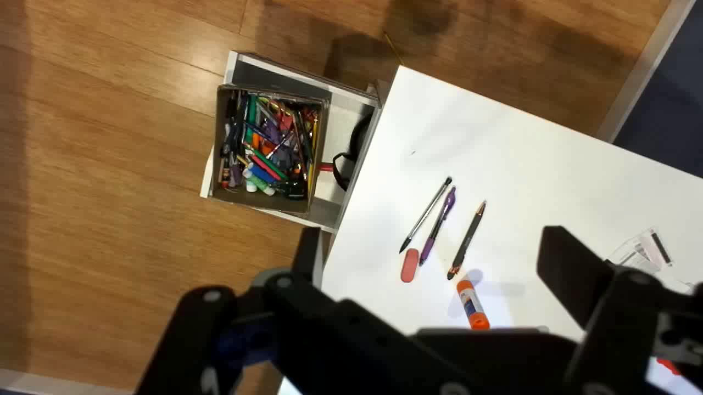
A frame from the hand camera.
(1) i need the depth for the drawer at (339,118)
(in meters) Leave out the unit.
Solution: 0.970
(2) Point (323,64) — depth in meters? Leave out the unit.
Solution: 1.257
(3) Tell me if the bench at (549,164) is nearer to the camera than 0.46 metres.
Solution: No.
